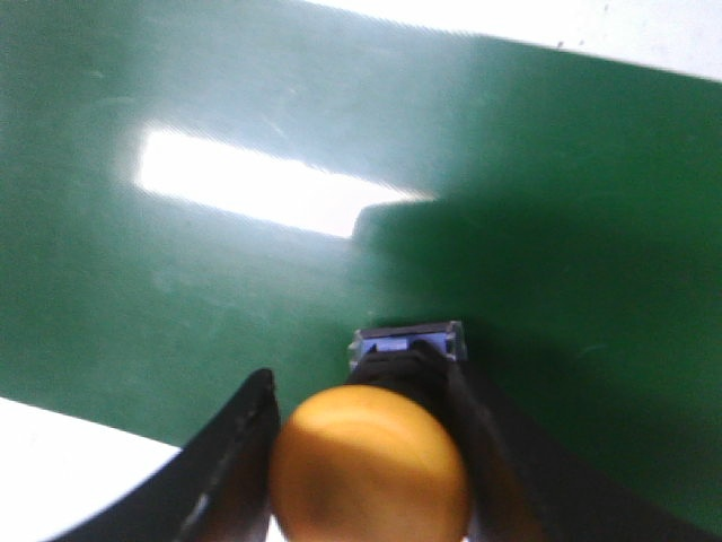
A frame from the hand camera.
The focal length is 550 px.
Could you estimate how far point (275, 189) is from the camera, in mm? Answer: roughly 176 mm
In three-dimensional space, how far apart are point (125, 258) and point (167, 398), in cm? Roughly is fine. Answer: roughly 5 cm
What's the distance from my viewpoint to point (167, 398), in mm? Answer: roughly 185 mm
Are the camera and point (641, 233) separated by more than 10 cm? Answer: yes
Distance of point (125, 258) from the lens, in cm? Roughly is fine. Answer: roughly 18 cm
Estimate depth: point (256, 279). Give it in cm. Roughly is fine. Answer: roughly 18 cm
